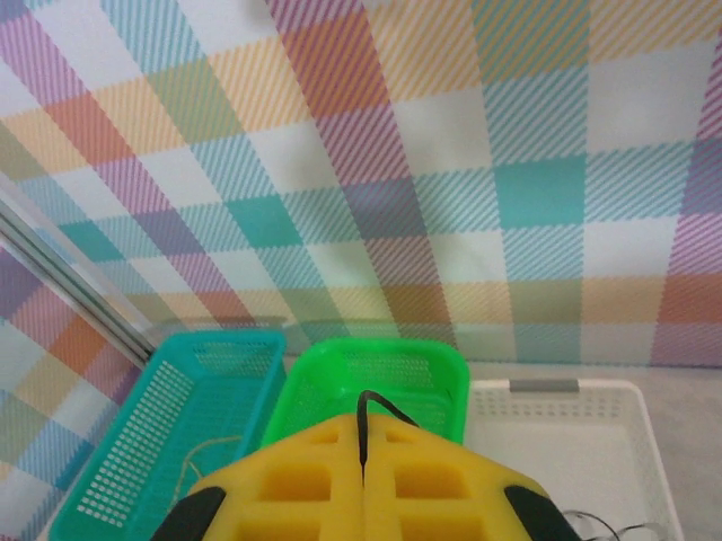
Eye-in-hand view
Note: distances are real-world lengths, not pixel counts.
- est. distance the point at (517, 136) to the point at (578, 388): 312 millimetres
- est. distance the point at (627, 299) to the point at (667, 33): 315 millimetres
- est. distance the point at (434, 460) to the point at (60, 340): 951 millimetres
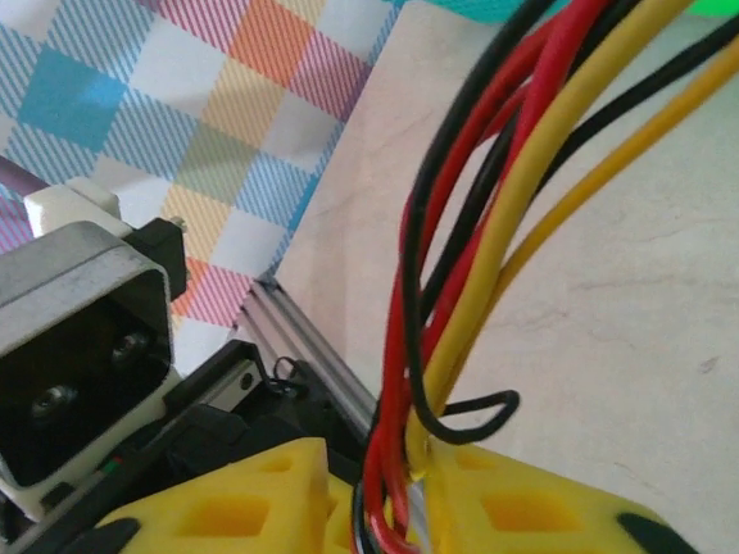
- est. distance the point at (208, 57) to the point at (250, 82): 59 millimetres
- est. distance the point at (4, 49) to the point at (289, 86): 313 millimetres
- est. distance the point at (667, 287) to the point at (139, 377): 284 millimetres
